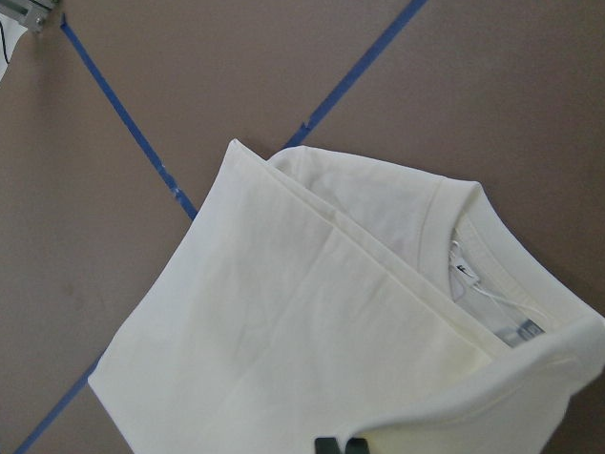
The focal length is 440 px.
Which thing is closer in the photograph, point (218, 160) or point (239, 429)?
point (239, 429)

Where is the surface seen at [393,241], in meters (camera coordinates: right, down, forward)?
(0.064, 0.010, 0.309)

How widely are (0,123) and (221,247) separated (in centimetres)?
40.9

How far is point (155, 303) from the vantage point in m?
0.41

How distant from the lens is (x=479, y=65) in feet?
0.97

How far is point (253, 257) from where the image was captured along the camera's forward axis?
36.5 centimetres

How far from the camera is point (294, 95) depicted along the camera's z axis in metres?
0.36

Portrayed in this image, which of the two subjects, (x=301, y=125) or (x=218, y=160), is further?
(x=218, y=160)

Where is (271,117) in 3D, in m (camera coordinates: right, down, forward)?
(-0.026, -0.092, 0.372)

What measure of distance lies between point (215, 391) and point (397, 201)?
0.22 meters

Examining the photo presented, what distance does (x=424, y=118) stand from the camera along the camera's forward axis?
31.0 cm

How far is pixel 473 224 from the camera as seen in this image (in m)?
0.29

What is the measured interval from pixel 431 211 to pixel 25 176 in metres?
0.49

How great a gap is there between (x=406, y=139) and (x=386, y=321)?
0.13m

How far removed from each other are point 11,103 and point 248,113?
1.248ft

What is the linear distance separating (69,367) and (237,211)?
0.866 feet

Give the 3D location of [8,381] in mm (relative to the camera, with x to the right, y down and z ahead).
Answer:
(-344, 180, 514)

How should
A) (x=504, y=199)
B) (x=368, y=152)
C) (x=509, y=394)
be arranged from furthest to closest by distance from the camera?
(x=368, y=152) → (x=504, y=199) → (x=509, y=394)

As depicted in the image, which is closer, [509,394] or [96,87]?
[509,394]

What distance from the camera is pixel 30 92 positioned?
0.55 metres

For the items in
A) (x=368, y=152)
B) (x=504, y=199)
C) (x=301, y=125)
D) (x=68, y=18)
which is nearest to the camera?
(x=504, y=199)

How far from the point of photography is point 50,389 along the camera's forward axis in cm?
47.5

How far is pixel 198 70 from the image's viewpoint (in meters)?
0.42
